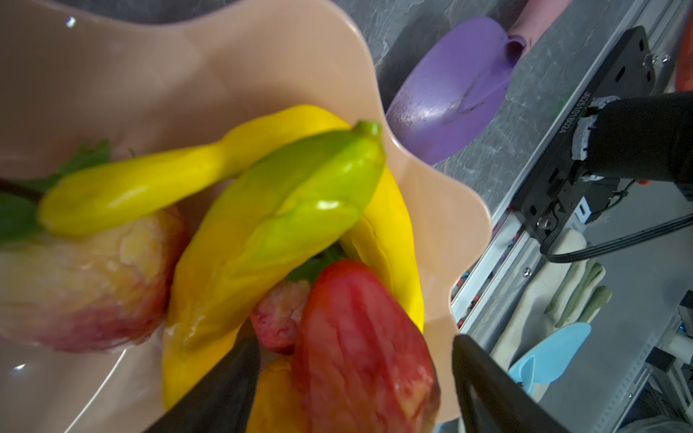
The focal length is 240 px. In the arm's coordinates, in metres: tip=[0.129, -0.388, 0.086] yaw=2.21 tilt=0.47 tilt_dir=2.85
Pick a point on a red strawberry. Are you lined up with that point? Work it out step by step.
Red strawberry: at (360, 299)
Going straight down, the gripper lands at: (348, 351)
Offset right in the image ≈ 0.001 m
Offset up in the image ≈ 0.024 m
Image right, in the arm's axes = (cos(yaw), sin(yaw)) = (cos(2.21), sin(2.21)) = (-0.597, 0.803)
Image up, in the arm's axes = (-sin(yaw), cos(yaw)) = (-0.803, -0.597)
Move = offset right * image right + offset up * image up = 0.001 * (-0.597, 0.803) + 0.024 * (-0.803, -0.597) = (-0.020, -0.014) m
New position = tip + move = (0.129, -0.388) + (-0.020, -0.014) = (0.109, -0.402) m
Length of the move = sqrt((-0.020)^2 + (-0.014)^2) = 0.024 m
Lined up (within 0.02 m)? 0.024 >= 0.02, so no
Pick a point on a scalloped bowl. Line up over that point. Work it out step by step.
Scalloped bowl: at (187, 75)
Going straight down, the gripper lands at: (348, 351)
Offset right in the image ≈ -0.047 m
Offset up in the image ≈ 0.093 m
Image right, in the arm's axes = (cos(yaw), sin(yaw)) = (cos(2.21), sin(2.21)) = (-0.597, 0.803)
Image up, in the arm's axes = (-sin(yaw), cos(yaw)) = (-0.803, -0.597)
Move = offset right * image right + offset up * image up = -0.047 * (-0.597, 0.803) + 0.093 * (-0.803, -0.597) = (-0.047, -0.093) m
New position = tip + move = (0.129, -0.388) + (-0.047, -0.093) = (0.082, -0.481) m
Length of the move = sqrt((-0.047)^2 + (-0.093)^2) = 0.104 m
Already lined up (within 0.02 m)? 0.104 >= 0.02, so no
